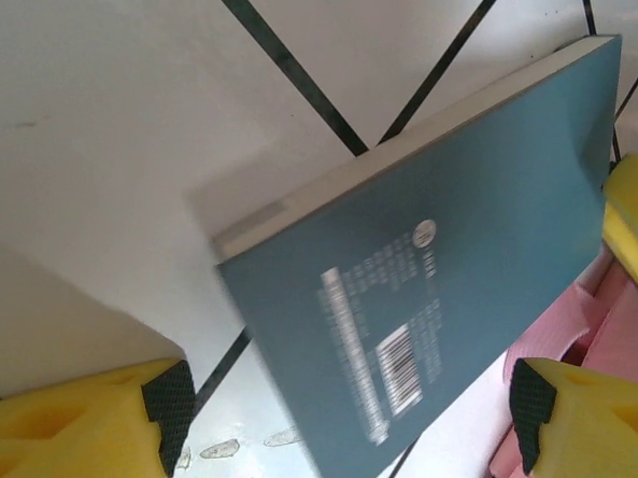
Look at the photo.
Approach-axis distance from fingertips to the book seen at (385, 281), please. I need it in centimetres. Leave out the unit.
1.5
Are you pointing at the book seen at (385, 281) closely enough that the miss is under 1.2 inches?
Yes
